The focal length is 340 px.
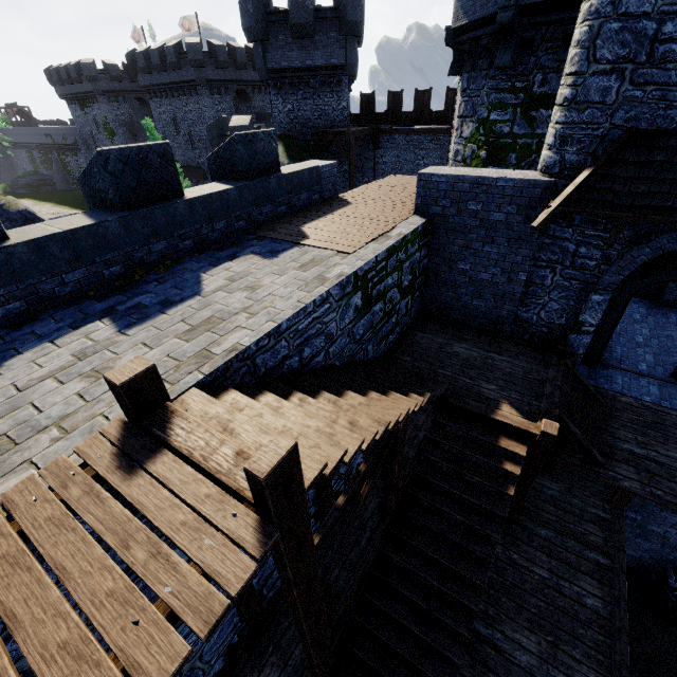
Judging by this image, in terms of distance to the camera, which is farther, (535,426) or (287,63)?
(287,63)

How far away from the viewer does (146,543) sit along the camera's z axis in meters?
2.23

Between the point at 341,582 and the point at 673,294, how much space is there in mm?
13610

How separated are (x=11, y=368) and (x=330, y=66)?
23515mm

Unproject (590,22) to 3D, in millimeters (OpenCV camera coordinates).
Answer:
(4353, -5447, 5840)

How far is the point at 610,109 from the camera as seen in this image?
612cm

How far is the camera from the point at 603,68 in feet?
19.4

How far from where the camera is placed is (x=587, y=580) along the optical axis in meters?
7.16

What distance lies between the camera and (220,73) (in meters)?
34.3

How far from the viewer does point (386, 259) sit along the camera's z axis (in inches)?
280

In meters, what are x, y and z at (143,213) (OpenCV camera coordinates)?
(-3.52, -2.26, 6.10)

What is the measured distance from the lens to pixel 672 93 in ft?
18.5

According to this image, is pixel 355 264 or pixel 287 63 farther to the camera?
pixel 287 63

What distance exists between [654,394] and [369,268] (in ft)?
25.8

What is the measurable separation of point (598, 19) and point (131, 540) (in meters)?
9.56

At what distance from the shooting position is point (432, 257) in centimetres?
927

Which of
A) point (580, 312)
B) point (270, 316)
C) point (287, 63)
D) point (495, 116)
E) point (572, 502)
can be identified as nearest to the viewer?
point (270, 316)

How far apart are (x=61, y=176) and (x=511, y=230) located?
8487 cm

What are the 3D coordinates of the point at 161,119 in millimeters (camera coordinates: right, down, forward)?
(-20430, -25309, 39031)

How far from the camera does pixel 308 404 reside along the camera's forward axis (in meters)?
4.24

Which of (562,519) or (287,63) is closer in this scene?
(562,519)

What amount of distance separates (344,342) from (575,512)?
24.0 feet

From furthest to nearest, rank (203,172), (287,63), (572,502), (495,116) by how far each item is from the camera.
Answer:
(203,172) → (287,63) → (495,116) → (572,502)
